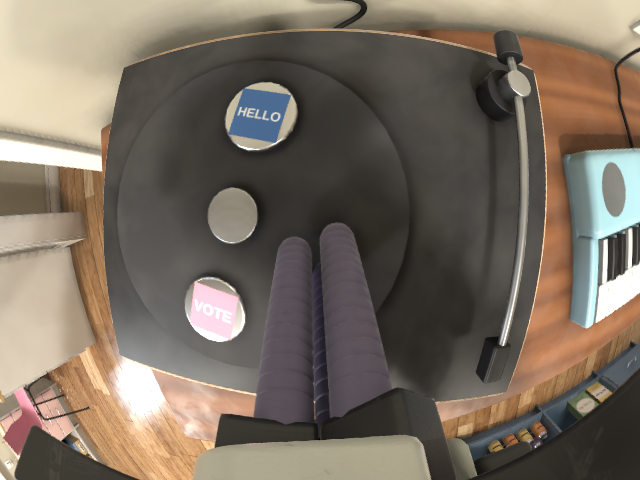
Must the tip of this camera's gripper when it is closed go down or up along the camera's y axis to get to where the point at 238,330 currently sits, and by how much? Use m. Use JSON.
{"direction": "down", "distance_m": 0.051}

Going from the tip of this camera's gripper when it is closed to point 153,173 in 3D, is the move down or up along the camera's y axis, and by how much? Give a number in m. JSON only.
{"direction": "up", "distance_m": 0.049}

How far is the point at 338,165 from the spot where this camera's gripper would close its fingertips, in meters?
0.046

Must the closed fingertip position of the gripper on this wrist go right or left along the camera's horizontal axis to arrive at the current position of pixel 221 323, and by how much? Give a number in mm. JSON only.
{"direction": "left", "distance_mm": 60}

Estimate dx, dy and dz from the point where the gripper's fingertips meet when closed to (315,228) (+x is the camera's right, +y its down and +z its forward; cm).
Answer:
(-0.2, -1.1, 0.6)

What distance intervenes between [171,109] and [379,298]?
18.0 centimetres

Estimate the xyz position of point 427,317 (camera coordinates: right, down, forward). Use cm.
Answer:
(6.9, 4.9, 15.7)

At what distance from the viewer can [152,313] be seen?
0.531 feet

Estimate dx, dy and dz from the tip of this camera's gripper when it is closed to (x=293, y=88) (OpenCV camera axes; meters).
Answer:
(-0.015, -0.093, -0.002)

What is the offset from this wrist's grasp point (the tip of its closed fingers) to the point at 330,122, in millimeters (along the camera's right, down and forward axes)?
(6, -70, -1)

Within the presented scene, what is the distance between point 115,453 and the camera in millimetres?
1285

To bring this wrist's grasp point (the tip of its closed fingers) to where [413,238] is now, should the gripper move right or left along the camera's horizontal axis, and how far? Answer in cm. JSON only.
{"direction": "right", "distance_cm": 5.6}

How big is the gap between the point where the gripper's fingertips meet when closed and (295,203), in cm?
2.8

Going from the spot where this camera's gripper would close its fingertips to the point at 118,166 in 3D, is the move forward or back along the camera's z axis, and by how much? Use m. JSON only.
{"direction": "forward", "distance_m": 0.023}

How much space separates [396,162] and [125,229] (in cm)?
18.6

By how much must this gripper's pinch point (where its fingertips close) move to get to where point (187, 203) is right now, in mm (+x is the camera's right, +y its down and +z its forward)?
(-82, -27, 10)

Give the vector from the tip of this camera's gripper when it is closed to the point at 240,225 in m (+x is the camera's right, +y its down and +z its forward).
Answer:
(-0.044, -0.012, 0.005)

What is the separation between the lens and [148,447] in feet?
3.947

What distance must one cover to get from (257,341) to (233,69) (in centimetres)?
17.3

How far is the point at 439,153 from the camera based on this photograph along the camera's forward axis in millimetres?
146
